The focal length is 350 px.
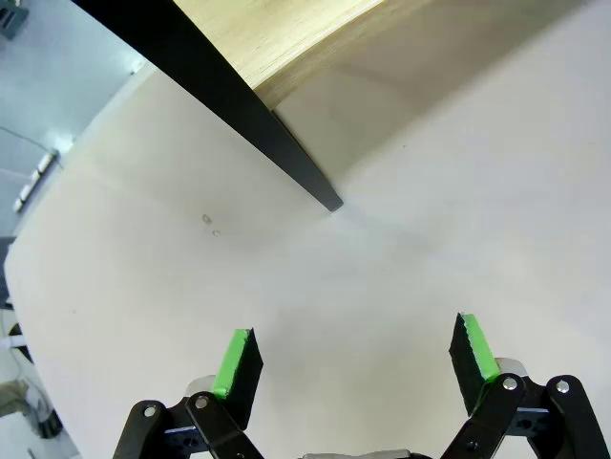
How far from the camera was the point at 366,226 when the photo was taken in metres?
0.236

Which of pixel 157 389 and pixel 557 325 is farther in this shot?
pixel 157 389

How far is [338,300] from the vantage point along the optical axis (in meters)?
0.236

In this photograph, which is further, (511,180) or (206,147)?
(206,147)

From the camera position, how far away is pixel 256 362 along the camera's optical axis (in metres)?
0.130

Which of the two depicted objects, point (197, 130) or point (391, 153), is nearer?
point (391, 153)

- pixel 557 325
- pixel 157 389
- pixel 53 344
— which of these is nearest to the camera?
pixel 557 325

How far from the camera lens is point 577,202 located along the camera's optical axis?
201mm

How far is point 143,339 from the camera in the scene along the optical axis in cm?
26.8

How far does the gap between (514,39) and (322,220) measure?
0.224 metres

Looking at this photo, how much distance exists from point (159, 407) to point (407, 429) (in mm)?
193

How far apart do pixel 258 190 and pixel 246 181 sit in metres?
0.013

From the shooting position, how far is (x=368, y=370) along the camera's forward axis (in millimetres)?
226

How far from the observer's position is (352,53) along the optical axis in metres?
0.250

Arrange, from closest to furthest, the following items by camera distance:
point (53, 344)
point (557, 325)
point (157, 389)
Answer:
point (557, 325) → point (157, 389) → point (53, 344)

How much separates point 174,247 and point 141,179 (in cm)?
7.2

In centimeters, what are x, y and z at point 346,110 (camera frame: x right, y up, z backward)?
(2.9, 9.2, -24.7)

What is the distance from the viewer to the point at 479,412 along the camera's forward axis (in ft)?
0.251

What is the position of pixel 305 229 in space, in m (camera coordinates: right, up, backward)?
(-0.002, 0.003, -0.245)

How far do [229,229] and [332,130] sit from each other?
107mm

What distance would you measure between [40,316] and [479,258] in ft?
1.434

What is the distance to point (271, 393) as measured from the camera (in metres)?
0.239

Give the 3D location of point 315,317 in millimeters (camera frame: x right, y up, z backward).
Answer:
(6, -58, -238)
